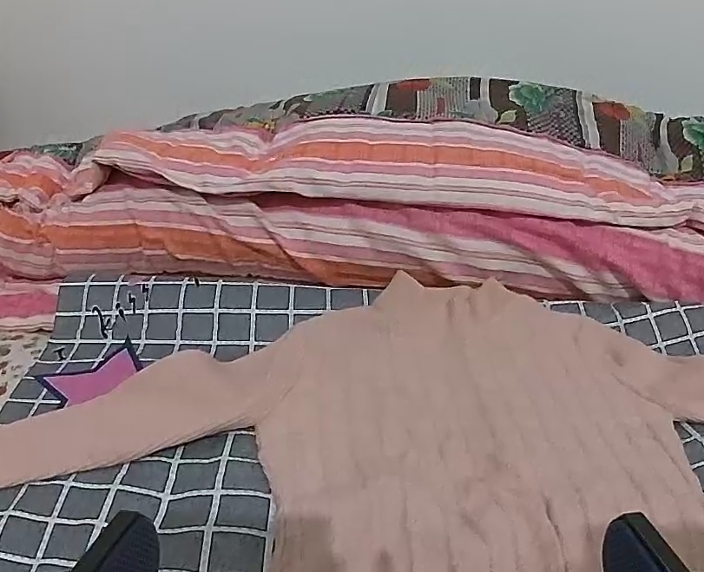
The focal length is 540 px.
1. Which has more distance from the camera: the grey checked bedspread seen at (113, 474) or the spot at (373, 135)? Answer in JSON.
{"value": "spot at (373, 135)"}
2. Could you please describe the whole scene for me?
A garment with long sleeves is laid out flat on a checked fabric surface, with its sleeves spread to the sides. Behind it are folded or bunched striped and patterned fabrics against a plain, pale wall. Two dark gripper tips show at the bottom corners of the view.
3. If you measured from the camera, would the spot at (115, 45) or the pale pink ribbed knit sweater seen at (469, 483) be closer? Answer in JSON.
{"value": "pale pink ribbed knit sweater seen at (469, 483)"}
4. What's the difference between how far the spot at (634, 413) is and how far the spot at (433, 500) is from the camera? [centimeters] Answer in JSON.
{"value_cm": 10.5}
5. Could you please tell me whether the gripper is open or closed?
The gripper appears to be open, with its two dark tips far apart.
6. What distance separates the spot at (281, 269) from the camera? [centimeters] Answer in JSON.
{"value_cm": 64.3}
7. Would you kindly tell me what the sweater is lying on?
The sweater is lying on a grey fabric with a white checked pattern.
